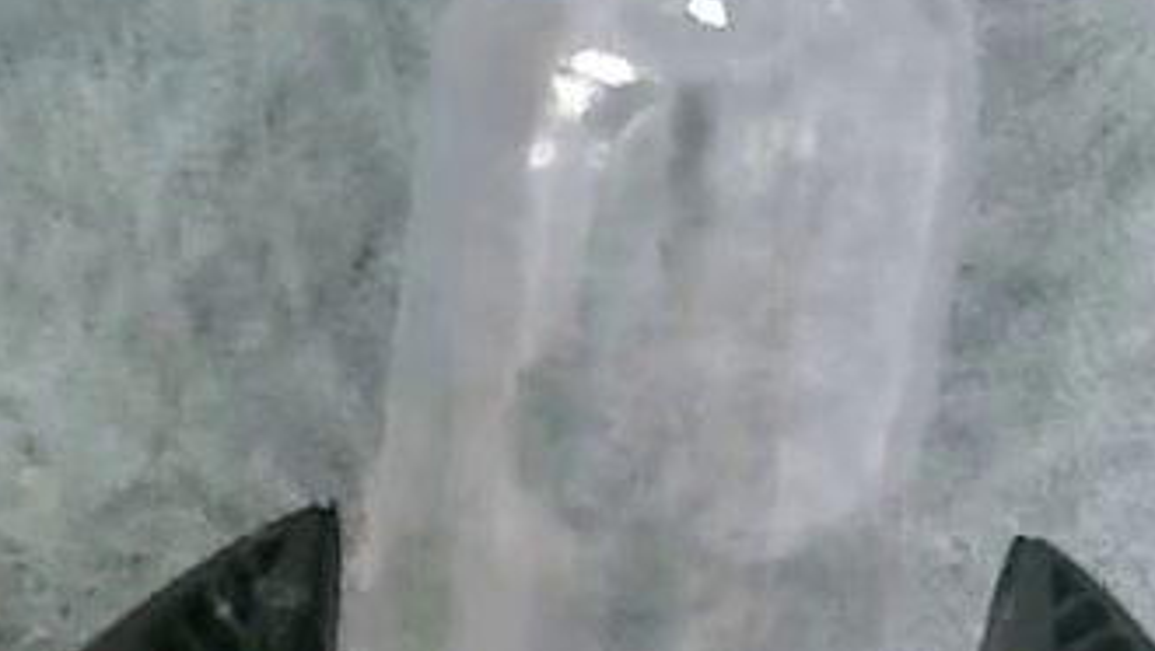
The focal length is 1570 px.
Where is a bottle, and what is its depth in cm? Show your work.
Pixel: (691, 152)
Endpoints: (392, 367), (914, 446)
Apparent size = √((914 - 392)² + (446 - 367)²) = 528 px
Real size ≈ 5.4 cm
Distance from the camera = focal length × real size / apparent size = 1570 × 5.4 / 528 = 16.1 cm
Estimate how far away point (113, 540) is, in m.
0.141
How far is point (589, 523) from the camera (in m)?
0.151
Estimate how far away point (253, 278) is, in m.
0.141
